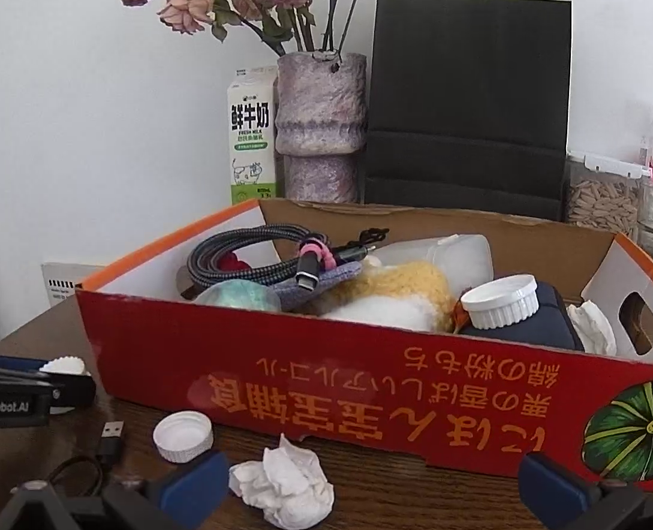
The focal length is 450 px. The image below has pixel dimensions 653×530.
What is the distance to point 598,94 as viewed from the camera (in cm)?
53.3

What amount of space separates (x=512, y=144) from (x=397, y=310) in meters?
0.385

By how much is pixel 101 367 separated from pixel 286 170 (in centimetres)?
47.9

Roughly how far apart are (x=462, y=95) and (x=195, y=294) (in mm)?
407

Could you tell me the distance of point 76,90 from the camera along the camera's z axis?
888mm

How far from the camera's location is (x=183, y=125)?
2.659 feet

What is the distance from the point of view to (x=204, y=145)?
80.5 cm

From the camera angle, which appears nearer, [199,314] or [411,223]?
[199,314]

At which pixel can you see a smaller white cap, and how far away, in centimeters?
(183, 436), 19.6 centimeters

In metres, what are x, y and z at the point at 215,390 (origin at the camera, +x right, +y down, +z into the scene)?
(-0.055, 0.059, 0.205)

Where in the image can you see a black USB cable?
(111, 437)

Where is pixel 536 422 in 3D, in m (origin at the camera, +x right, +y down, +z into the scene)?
(0.083, 0.060, 0.154)

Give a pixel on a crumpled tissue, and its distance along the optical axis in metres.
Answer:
[285,485], 0.155 metres

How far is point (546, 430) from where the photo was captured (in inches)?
6.07

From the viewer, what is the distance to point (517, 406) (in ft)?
0.507

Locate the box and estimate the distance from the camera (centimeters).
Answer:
(375, 396), 17.5 centimeters

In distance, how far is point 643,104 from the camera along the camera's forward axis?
50.6cm

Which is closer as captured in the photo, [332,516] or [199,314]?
[332,516]

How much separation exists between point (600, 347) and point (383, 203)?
1.307 ft

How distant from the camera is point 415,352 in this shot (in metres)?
0.161

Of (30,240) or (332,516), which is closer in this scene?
(332,516)
